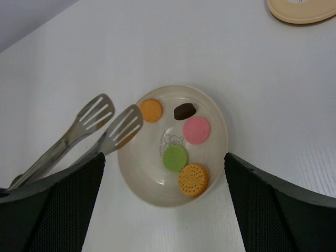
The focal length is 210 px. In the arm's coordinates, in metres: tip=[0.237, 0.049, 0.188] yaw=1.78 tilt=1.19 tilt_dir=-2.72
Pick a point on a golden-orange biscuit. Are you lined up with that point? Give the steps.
Golden-orange biscuit: pixel (192, 180)
Where the gripper would land if lowered straight down: (220, 168)
Error right in the picture ≈ -0.039 m
Error up in the picture ≈ -0.016 m
Picture right, in the arm's axes = (cos(yaw), sin(yaw)) = (cos(1.78), sin(1.78)) = (-0.208, 0.978)
Picture up, in the arm's axes = (-sin(yaw), cos(yaw)) = (-0.978, -0.208)
Move = error right × picture right + error up × picture up = -0.039 × (-0.208, 0.978) + (-0.016) × (-0.978, -0.208) = (0.024, -0.035) m
Goal = tip + move = (0.237, 0.049) + (0.024, -0.035) = (0.261, 0.014) m
Length of the move = √(0.024² + (-0.035)²) = 0.042 m
Lined up (within 0.02 m)? 0.042 ≥ 0.02, so no
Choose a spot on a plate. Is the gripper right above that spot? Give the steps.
Plate: pixel (218, 152)
Where the gripper would land if lowered straight down: (220, 168)
Error right in the picture ≈ -0.001 m
Error up in the picture ≈ 0.023 m
Picture right, in the arm's axes = (cos(yaw), sin(yaw)) = (cos(1.78), sin(1.78)) = (-0.208, 0.978)
Picture up, in the arm's axes = (-sin(yaw), cos(yaw)) = (-0.978, -0.208)
Move = error right × picture right + error up × picture up = -0.001 × (-0.208, 0.978) + 0.023 × (-0.978, -0.208) = (-0.022, -0.006) m
Goal = tip + move = (0.237, 0.049) + (-0.022, -0.006) = (0.215, 0.043) m
Length of the move = √((-0.022)² + (-0.006)²) = 0.023 m
Lined up (within 0.02 m)? 0.023 ≥ 0.02, so no
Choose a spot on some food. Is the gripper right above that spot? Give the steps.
Food: pixel (196, 130)
Where the gripper would land if lowered straight down: (220, 168)
Error right in the picture ≈ -0.032 m
Error up in the picture ≈ 0.060 m
Picture right, in the arm's axes = (cos(yaw), sin(yaw)) = (cos(1.78), sin(1.78)) = (-0.208, 0.978)
Picture up, in the arm's axes = (-sin(yaw), cos(yaw)) = (-0.978, -0.208)
Move = error right × picture right + error up × picture up = -0.032 × (-0.208, 0.978) + 0.060 × (-0.978, -0.208) = (-0.052, -0.044) m
Goal = tip + move = (0.237, 0.049) + (-0.052, -0.044) = (0.185, 0.005) m
Length of the move = √((-0.052)² + (-0.044)²) = 0.068 m
Lined up (within 0.02 m)? 0.068 ≥ 0.02, so no
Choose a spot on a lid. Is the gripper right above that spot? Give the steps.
Lid: pixel (301, 10)
Where the gripper would land if lowered straight down: (220, 168)
Error right in the picture ≈ 0.132 m
Error up in the picture ≈ 0.216 m
Picture right, in the arm's axes = (cos(yaw), sin(yaw)) = (cos(1.78), sin(1.78)) = (-0.208, 0.978)
Picture up, in the arm's axes = (-sin(yaw), cos(yaw)) = (-0.978, -0.208)
Move = error right × picture right + error up × picture up = 0.132 × (-0.208, 0.978) + 0.216 × (-0.978, -0.208) = (-0.239, 0.084) m
Goal = tip + move = (0.237, 0.049) + (-0.239, 0.084) = (-0.002, 0.133) m
Length of the move = √((-0.239)² + 0.084²) = 0.253 m
Lined up (within 0.02 m)? 0.253 ≥ 0.02, so no
